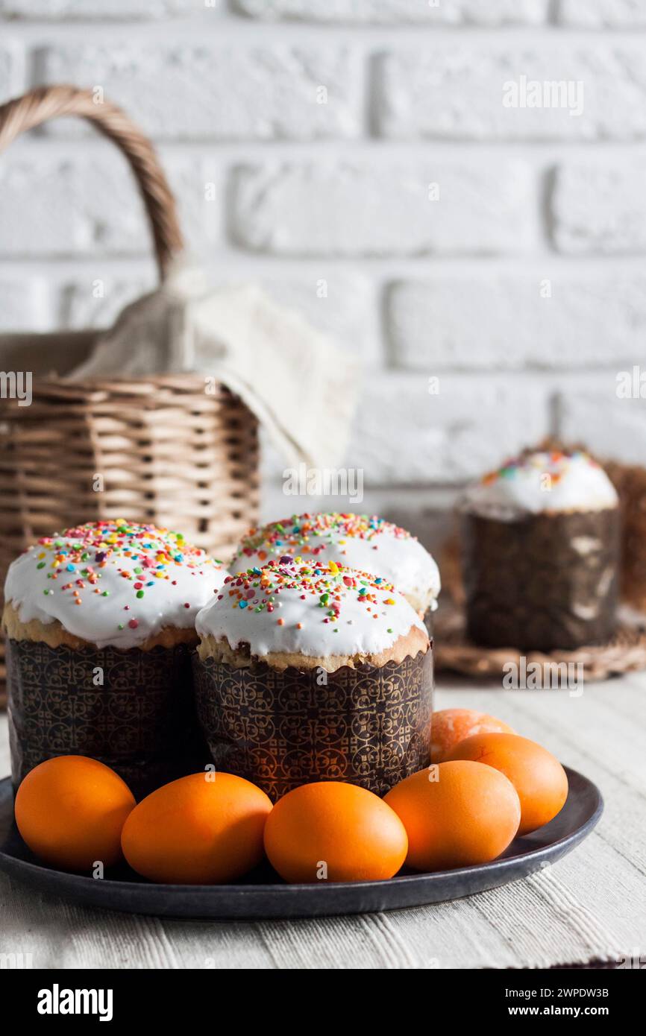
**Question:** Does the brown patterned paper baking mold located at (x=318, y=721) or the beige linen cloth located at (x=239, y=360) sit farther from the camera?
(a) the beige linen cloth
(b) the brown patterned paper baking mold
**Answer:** (a) the beige linen cloth

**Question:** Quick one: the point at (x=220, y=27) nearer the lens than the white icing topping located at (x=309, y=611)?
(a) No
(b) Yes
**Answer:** (a) No

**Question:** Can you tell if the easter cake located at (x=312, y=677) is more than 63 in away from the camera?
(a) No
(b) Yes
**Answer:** (a) No

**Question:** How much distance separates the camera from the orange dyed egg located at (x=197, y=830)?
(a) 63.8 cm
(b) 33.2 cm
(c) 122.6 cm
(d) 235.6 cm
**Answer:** (a) 63.8 cm

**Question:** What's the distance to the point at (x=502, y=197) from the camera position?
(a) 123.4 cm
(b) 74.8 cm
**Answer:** (a) 123.4 cm

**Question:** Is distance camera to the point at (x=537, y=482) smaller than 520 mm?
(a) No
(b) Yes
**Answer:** (a) No

